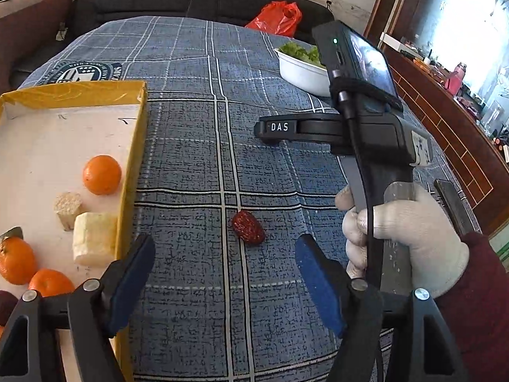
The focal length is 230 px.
(1) Seen from the camera, is the motion right or left when the hand shifts sideways from where the orange at (102,171) is to where the red fruit at (246,224) is?
Solution: right
(2) If the red fruit at (246,224) is to end up where the orange at (102,171) is now, must it go left or right in the camera view?
Solution: left
